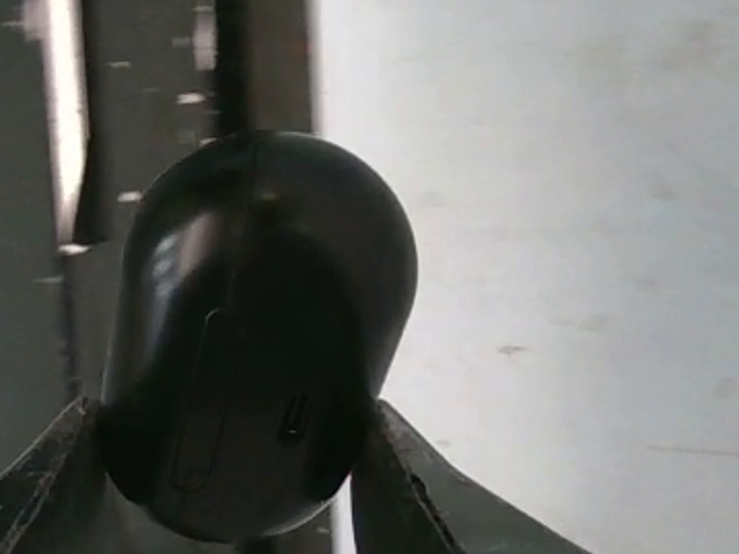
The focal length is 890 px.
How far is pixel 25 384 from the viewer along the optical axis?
30.5 cm

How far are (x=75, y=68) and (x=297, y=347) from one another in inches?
8.50

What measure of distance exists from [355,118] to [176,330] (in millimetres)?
179

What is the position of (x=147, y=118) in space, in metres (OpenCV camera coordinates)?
(-0.074, -0.053, 0.289)

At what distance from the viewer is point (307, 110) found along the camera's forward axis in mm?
284

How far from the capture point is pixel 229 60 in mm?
286

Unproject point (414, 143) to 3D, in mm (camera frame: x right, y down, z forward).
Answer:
(12, -40, 275)

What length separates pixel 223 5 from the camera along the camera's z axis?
284 mm

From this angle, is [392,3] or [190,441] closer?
[190,441]

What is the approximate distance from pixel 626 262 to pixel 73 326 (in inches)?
7.10

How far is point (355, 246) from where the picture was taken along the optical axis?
0.111m

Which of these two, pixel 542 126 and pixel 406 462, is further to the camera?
pixel 542 126

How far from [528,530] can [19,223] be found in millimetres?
255

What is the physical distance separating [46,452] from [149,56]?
0.676ft

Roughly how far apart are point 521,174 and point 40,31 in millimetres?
166

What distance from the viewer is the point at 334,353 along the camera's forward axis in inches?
4.55

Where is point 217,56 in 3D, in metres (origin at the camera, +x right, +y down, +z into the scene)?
(-0.050, -0.071, 0.284)

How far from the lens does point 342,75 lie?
0.277m

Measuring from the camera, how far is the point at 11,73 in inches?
11.63

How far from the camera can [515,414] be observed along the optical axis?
27.6 cm

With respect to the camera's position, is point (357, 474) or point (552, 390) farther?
point (552, 390)
